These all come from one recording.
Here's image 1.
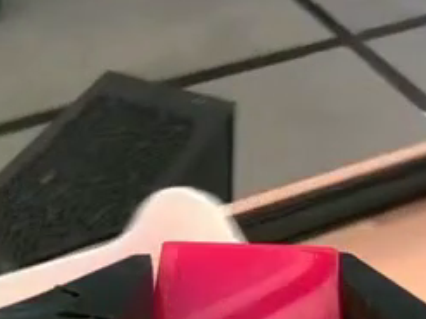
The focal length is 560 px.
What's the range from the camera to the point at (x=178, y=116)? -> That's 908 millimetres.
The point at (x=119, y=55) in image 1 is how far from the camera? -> It's 2179 millimetres away.
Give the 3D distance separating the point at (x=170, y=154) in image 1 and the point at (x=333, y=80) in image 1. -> Best guess: 1255 millimetres.
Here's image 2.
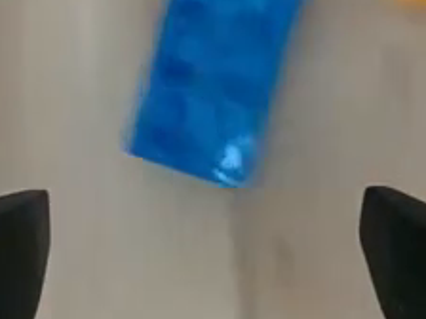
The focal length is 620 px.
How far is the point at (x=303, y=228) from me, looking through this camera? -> Roughly 164 millimetres from the viewpoint.
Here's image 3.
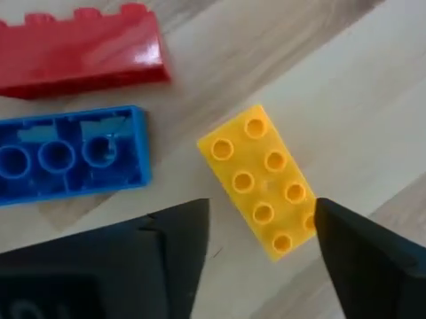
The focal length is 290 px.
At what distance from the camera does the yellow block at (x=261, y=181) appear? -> Close to 129 millimetres.
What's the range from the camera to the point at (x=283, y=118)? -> That's 150 millimetres.
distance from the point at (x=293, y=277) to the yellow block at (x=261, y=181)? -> Around 70 millimetres, point to point.
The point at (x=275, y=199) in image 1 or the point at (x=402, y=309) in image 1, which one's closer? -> The point at (x=402, y=309) in image 1 is closer to the camera.
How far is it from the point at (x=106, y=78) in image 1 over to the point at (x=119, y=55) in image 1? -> About 1223 millimetres.
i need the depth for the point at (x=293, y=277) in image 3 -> Roughly 161 millimetres from the viewpoint.
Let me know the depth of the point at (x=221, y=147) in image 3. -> Approximately 129 millimetres.
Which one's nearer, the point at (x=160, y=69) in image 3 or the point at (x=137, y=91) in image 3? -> The point at (x=160, y=69) in image 3 is the nearer one.
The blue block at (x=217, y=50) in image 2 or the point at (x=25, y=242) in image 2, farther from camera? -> The more distant is the blue block at (x=217, y=50) in image 2.
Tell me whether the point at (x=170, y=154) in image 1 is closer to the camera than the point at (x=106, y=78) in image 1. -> yes
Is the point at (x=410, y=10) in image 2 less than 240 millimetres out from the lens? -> yes
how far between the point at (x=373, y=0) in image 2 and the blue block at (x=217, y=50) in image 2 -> It's about 44 millimetres.
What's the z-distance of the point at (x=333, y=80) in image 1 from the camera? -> 1966 millimetres.
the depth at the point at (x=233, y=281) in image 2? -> 167 millimetres, roughly.
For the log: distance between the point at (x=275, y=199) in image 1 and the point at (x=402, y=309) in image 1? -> About 270 millimetres apart.
